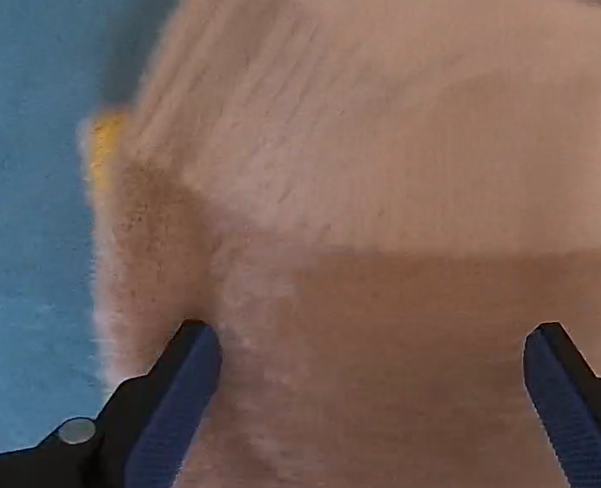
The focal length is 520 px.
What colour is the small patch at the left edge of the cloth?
The small patch is yellow.

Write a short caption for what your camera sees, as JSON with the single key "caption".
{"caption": "Gripper fingers over a soft brown fabric on a blue surface"}

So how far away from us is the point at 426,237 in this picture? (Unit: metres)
0.152

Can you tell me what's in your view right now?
I see a fuzzy pinkish-brown cloth lying on a blue surface, with my two gripper fingers at the bottom of the view.

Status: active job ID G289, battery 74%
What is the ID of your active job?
The job ID is G289.

